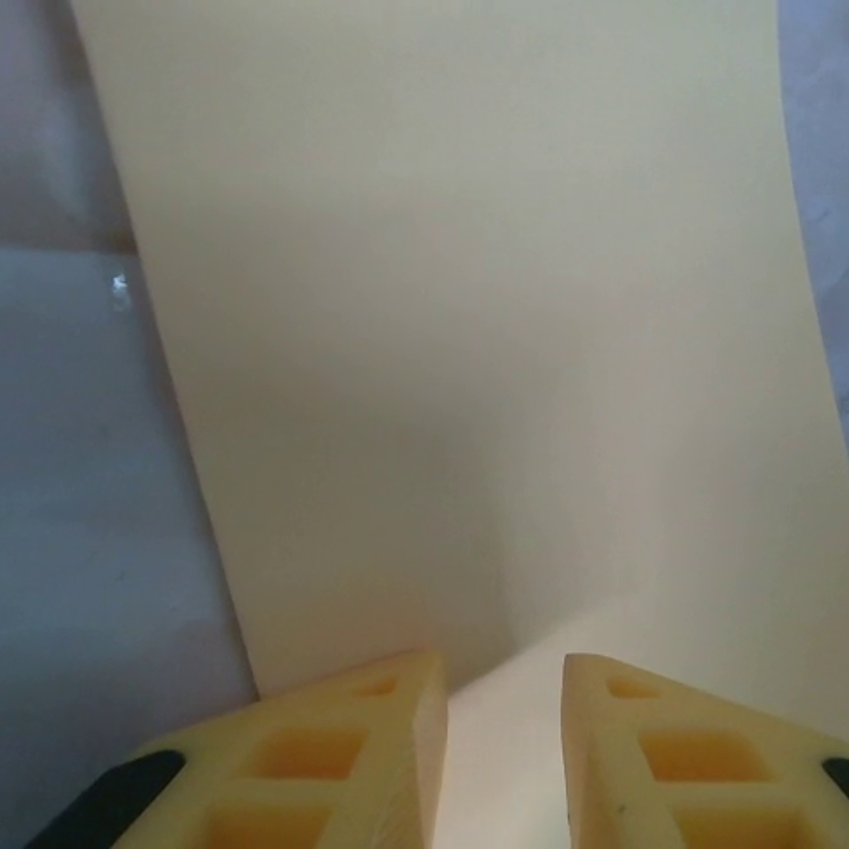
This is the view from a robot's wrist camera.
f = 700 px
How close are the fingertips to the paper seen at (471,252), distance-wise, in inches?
2.2in from the fingertips.
